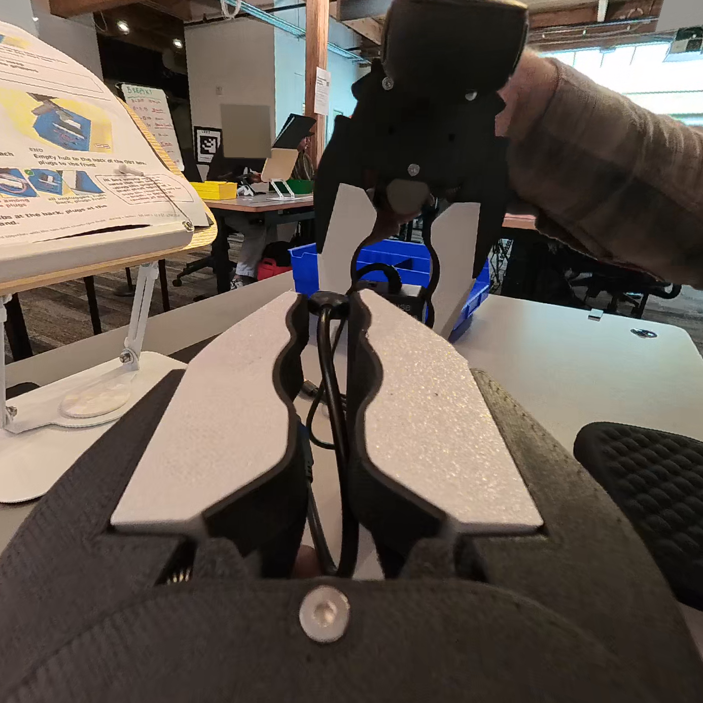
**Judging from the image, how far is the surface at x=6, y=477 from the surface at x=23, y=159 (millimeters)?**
Close to 261 millimeters.

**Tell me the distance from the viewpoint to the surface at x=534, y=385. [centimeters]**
The camera is 51.1 centimeters from the surface at x=534, y=385.

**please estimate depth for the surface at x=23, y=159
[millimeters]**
The surface at x=23, y=159 sits about 320 millimeters away.

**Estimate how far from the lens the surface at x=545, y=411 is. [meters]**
0.459 meters from the camera.

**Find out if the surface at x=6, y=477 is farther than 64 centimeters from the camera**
Nope.

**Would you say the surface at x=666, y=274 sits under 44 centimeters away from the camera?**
Yep.

